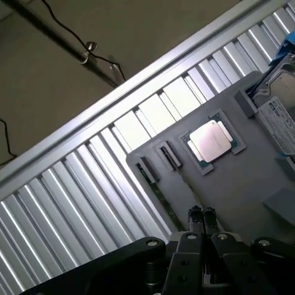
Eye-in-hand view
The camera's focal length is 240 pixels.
Prompt: Does the silver processor chip @ [210, 139] stretch wider than 2.2 cm?
a: Yes
b: No
Response: a

Prompt: need distance the silver processor chip @ [210, 139] to the narrow greenish strip @ [162, 198]
a: 9 cm
b: 4 cm
c: 6 cm
Response: a

Prompt: From the camera, how far is the narrow greenish strip @ [162, 198]?
a: 10 cm
b: 6 cm
c: 30 cm
d: 17 cm
Response: c

